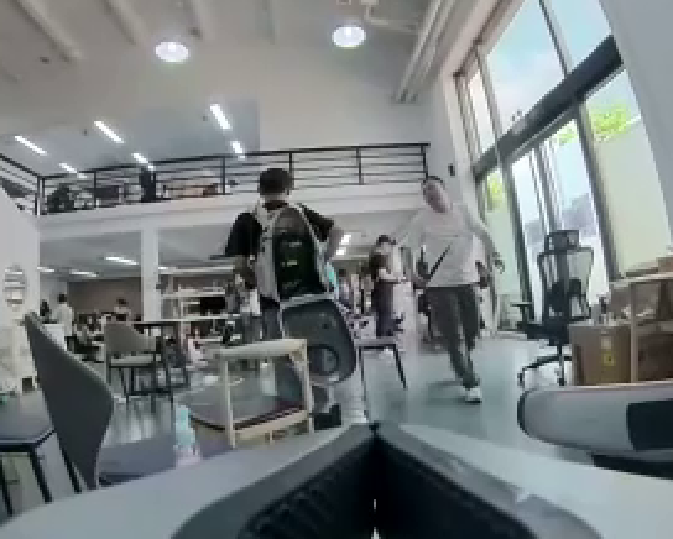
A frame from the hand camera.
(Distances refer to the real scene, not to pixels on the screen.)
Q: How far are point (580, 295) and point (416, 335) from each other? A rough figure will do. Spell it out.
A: Three hundred forty-eight centimetres
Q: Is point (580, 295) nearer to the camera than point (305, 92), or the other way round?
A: Point (580, 295)
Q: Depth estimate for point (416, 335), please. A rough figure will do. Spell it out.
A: Five hundred eighty-one centimetres
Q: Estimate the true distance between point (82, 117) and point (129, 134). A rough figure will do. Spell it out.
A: Ninety-seven centimetres
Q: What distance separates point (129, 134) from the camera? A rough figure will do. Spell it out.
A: Six hundred seventy-six centimetres
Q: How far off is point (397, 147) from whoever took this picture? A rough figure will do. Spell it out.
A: Six hundred forty-four centimetres
